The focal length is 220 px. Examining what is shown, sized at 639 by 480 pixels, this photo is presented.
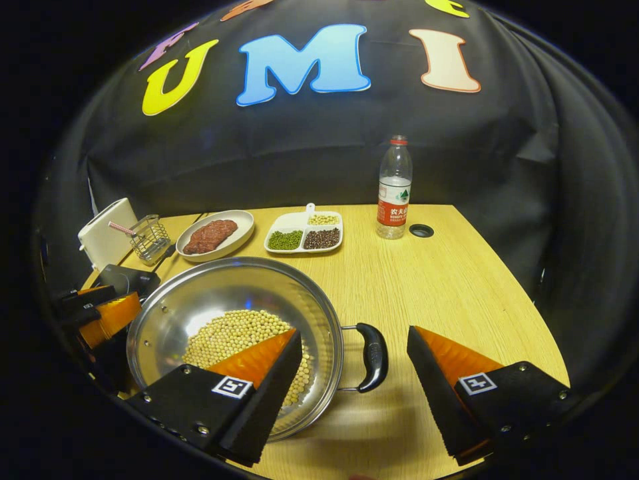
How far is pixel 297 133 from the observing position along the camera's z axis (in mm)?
477

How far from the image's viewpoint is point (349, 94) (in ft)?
1.310

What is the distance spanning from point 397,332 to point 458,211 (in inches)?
18.67

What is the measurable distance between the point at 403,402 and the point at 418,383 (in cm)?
3.1

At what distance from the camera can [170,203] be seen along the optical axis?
64.7 centimetres

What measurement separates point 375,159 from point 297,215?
0.826ft

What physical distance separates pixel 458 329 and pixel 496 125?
572mm

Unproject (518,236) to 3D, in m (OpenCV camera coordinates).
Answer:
(0.607, -0.019, 0.445)

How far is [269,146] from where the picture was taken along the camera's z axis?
1.661ft

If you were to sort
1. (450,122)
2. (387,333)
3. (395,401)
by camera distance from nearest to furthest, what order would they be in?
1. (395,401)
2. (387,333)
3. (450,122)

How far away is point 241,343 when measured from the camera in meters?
0.238

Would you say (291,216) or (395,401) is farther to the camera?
(291,216)

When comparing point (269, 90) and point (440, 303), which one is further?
point (269, 90)

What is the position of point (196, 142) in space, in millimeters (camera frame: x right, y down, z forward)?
(-380, -326, 500)

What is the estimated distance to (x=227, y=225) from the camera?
513 millimetres

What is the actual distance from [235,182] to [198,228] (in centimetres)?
18.5

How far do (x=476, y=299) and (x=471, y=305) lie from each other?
0.018m

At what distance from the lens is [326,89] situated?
15.82 inches

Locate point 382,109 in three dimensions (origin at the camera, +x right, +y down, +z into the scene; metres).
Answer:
(0.136, -0.358, 0.409)

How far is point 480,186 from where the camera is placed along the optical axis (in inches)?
17.94

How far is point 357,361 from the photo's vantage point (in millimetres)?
213

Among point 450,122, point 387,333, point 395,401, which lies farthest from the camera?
point 450,122

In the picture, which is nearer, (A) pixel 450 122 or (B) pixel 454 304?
(B) pixel 454 304
